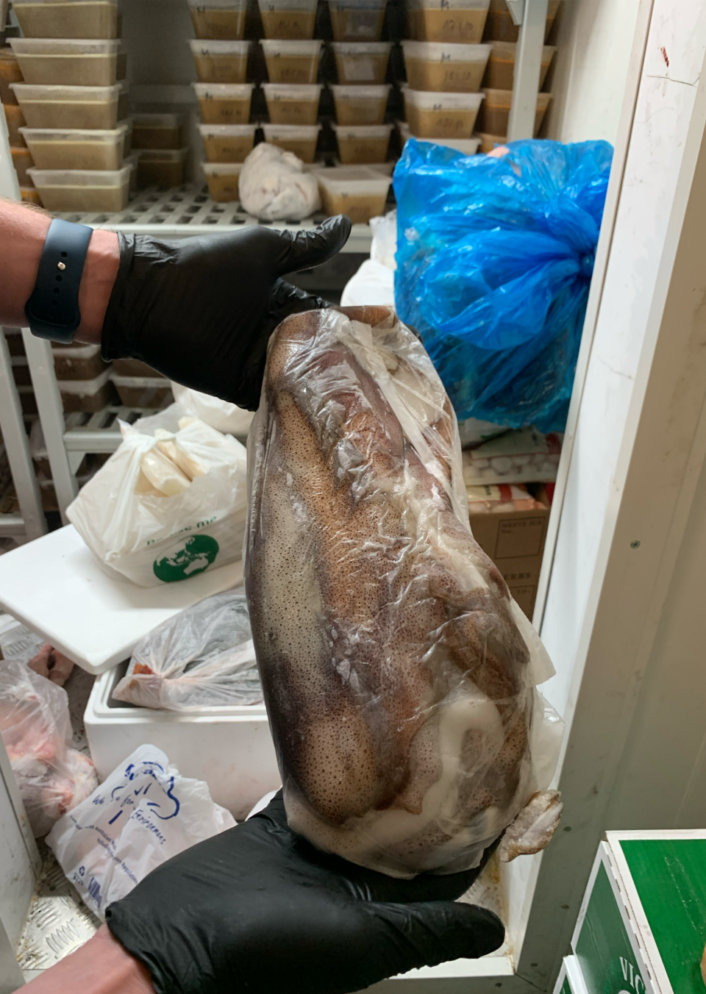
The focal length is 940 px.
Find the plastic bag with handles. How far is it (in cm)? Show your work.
Pixel: (166, 502)
Opposite edges: (95, 553), (242, 446)
Apparent span = sqrt((242 - 95)^2 + (553 - 446)^2) = 182 px
Physical span: about 21.0 cm
Depth = focal length * physical span / apparent span = 940 * 21.0 / 182 = 108.5 cm
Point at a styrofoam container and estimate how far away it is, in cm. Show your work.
Pixel: (188, 742)
Opposite edges: (87, 711), (277, 770)
Apparent span = sqrt((277 - 87)^2 + (770 - 711)^2) = 199 px
Physical span: about 21.4 cm
Depth = focal length * physical span / apparent span = 940 * 21.4 / 199 = 101.1 cm
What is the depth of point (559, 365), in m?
0.916
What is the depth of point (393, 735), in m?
0.550
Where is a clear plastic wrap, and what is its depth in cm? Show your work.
Pixel: (384, 609)
Opposite edges: (321, 311), (440, 872)
Apparent span = sqrt((440 - 321)^2 + (872 - 311)^2) = 573 px
Physical span: about 35.2 cm
Depth = focal length * physical span / apparent span = 940 * 35.2 / 573 = 57.7 cm
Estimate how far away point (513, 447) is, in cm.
102.1
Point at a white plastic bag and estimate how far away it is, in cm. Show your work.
Pixel: (132, 827)
Opposite edges: (65, 873), (202, 781)
Apparent span = sqrt((202 - 65)^2 + (873 - 781)^2) = 165 px
Physical span: about 16.8 cm
Depth = focal length * physical span / apparent span = 940 * 16.8 / 165 = 95.7 cm
